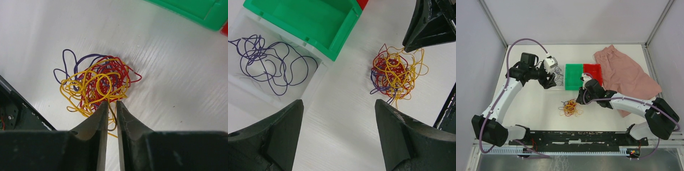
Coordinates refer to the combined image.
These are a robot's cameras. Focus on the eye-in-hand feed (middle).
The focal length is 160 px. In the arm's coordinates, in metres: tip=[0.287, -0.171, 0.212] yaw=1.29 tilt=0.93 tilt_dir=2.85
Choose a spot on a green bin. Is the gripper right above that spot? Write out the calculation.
Green bin: at (303, 14)
Where the gripper would land: (338, 94)
Offset right in the picture ≈ -0.076 m
Offset up in the picture ≈ 0.176 m
Picture right, in the arm's axes = (cos(yaw), sin(yaw)) = (cos(1.29), sin(1.29)) = (0.277, 0.961)
Picture up, in the arm's axes = (-sin(yaw), cos(yaw)) = (-0.961, 0.277)
Move = offset right × picture right + offset up × picture up = -0.076 × (0.277, 0.961) + 0.176 × (-0.961, 0.277) = (-0.190, -0.024) m
Target = tip + move = (0.287, -0.171) + (-0.190, -0.024) = (0.097, -0.195) m
Distance to move = √((-0.190)² + (-0.024)²) = 0.192 m
Lined up (within 0.02 m)? 0.192 ≥ 0.02, so no
